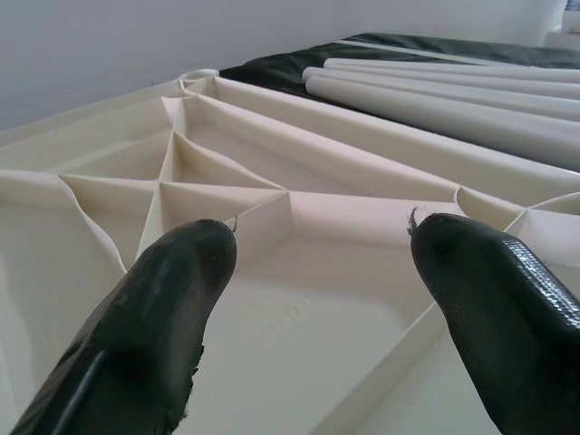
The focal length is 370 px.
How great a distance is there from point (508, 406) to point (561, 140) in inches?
10.37

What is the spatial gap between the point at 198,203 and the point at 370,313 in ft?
0.44

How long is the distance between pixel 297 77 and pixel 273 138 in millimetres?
237

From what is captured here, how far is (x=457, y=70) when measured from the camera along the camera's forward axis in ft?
1.32

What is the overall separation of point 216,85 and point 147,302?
1.524ft

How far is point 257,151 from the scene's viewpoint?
1.150 ft

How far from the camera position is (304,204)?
23.2cm

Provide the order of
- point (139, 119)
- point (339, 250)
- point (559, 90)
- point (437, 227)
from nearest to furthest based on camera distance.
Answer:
point (437, 227) → point (339, 250) → point (559, 90) → point (139, 119)

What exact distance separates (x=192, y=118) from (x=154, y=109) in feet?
0.16

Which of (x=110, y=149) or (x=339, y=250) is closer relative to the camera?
(x=339, y=250)

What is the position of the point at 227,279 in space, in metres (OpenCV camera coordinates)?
(-0.018, 0.017, 0.099)

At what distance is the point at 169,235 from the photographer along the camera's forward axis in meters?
0.08

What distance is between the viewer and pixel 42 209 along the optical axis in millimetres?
282

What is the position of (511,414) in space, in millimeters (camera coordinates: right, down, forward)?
(38, 35, 65)

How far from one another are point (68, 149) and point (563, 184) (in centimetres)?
43.6

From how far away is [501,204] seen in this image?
0.647 feet

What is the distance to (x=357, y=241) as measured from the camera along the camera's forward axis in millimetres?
223

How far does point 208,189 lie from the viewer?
9.78 inches

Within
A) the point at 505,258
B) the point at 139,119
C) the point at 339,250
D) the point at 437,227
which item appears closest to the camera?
the point at 505,258

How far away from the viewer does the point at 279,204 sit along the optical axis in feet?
0.76

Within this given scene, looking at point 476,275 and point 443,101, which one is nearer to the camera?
point 476,275

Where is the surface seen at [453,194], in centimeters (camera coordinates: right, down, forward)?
(9.2, -1.3, 21.5)
